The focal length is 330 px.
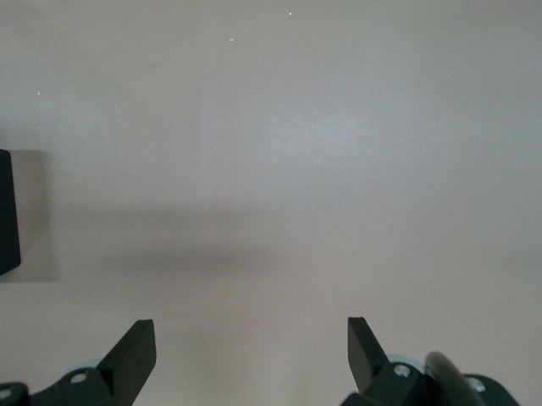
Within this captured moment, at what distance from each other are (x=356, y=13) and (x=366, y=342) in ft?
2.009

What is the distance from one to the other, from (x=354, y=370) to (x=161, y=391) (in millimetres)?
662

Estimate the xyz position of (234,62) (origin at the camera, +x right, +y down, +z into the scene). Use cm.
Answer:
(-7.0, -25.7, 58.9)

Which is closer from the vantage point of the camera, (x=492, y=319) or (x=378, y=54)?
(x=378, y=54)

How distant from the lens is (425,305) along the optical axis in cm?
64.1

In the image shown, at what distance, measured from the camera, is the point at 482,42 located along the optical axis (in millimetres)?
585

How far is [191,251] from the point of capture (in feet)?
2.060

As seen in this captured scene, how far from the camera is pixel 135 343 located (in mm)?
130

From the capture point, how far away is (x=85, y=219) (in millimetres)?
621

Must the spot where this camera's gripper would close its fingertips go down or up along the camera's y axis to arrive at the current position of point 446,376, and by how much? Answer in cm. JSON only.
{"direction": "down", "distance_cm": 5.9}

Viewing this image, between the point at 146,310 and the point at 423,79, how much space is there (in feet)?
2.247

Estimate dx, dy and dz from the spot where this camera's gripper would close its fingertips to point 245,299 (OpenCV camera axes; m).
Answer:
(-0.044, 0.127, 0.475)

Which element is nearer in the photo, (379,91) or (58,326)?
(379,91)

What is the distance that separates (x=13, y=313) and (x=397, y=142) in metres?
0.813

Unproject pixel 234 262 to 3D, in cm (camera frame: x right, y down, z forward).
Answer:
(-7.5, 11.2, 63.0)

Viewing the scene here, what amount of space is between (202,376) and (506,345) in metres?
0.613

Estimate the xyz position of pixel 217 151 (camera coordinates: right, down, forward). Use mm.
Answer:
(-104, -97, 607)

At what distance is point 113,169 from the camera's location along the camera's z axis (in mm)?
611

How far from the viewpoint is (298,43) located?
0.585 m

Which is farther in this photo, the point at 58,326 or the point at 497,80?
the point at 58,326

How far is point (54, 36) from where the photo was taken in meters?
0.583

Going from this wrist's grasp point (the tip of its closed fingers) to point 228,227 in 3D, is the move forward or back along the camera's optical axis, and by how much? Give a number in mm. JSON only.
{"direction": "forward", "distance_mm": 459}

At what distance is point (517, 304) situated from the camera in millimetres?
641

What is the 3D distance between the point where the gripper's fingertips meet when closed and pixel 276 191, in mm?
460

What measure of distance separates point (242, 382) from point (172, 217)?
0.362 m
